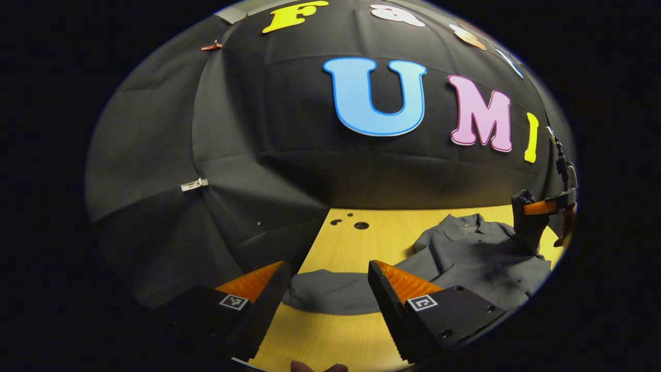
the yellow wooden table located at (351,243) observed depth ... 46.9 cm
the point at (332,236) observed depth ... 50.7 cm
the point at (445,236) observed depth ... 41.4 cm
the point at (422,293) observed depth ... 7.2 cm
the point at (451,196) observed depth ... 54.9 cm
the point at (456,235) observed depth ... 40.0 cm
